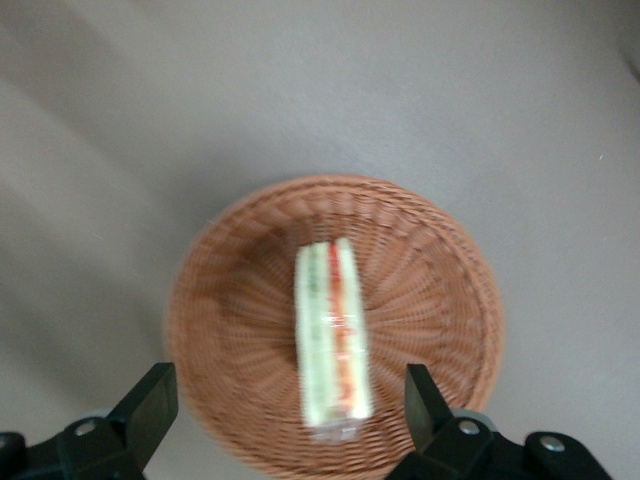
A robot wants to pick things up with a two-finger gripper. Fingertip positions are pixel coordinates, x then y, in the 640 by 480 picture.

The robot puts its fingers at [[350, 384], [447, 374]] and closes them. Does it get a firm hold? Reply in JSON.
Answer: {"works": false, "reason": "finger_hits_object"}

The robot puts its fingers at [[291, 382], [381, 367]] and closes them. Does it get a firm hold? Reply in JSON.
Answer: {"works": true}

